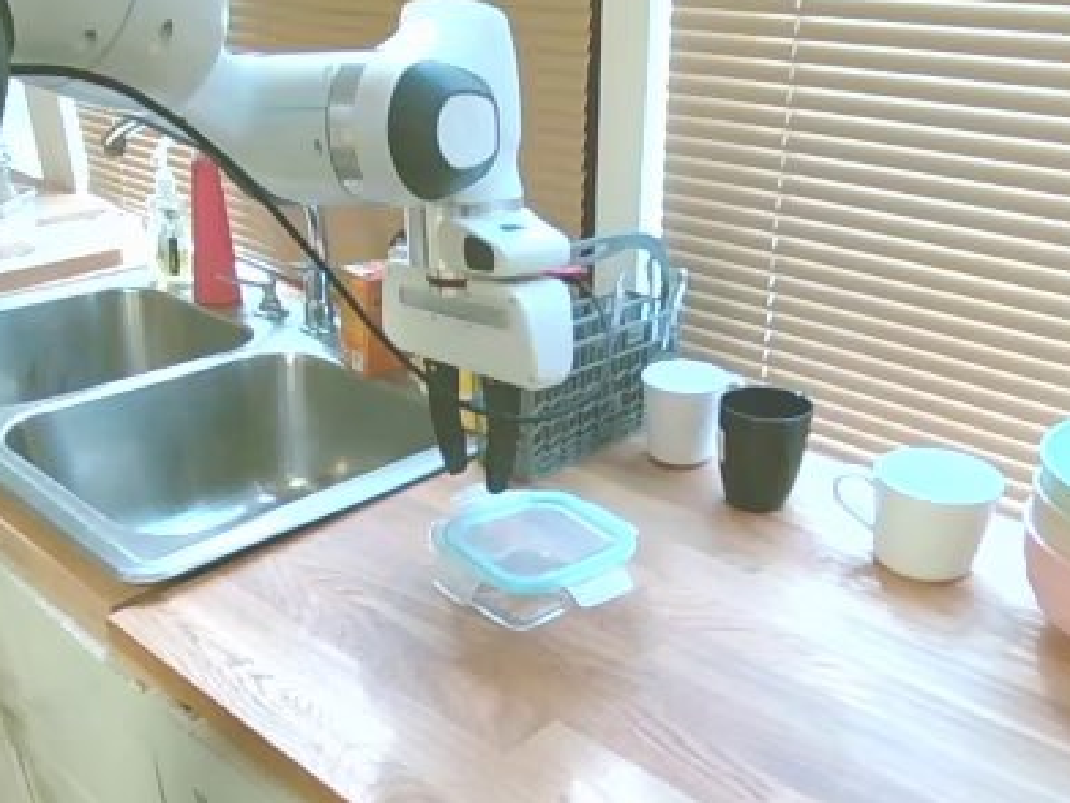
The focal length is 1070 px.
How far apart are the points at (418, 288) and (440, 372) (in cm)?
6.8
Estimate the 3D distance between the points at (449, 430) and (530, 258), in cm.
18.8
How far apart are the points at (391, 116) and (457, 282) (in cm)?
15.9
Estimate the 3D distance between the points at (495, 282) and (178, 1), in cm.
31.6
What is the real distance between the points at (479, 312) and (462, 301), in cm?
2.1
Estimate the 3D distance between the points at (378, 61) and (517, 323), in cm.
18.9
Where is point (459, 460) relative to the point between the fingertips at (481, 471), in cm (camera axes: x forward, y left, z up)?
1.0, 1.9, 1.0
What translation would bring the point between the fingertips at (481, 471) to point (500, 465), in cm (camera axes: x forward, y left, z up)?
-2.8, -1.7, 0.2
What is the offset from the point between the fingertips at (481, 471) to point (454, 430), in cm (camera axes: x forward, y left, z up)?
-0.3, 2.2, 3.3
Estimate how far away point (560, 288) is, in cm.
75.0
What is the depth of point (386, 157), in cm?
65.1
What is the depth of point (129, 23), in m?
0.446
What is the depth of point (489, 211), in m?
0.751
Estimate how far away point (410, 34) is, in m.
0.674
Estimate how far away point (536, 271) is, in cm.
74.2
